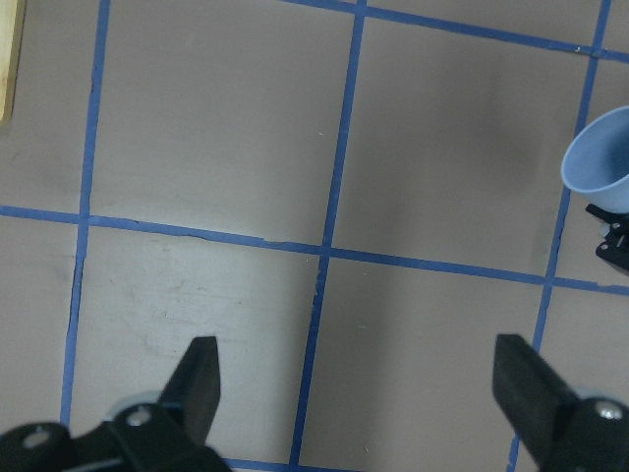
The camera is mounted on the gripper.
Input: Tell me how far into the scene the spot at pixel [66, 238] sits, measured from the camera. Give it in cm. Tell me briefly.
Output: Estimated at 44.7 cm.
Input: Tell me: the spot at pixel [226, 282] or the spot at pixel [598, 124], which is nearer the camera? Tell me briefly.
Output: The spot at pixel [598, 124], I think.
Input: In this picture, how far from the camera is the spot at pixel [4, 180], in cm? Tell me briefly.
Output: It's roughly 43.8 cm from the lens.
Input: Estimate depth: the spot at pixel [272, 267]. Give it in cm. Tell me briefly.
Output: 46.4 cm from the camera.
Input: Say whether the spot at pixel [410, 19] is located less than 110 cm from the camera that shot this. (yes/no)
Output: yes
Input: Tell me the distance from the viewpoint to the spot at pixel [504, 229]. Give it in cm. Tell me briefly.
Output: The depth is 47.5 cm.
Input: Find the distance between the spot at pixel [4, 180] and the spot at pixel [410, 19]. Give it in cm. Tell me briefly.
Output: Roughly 42.0 cm.
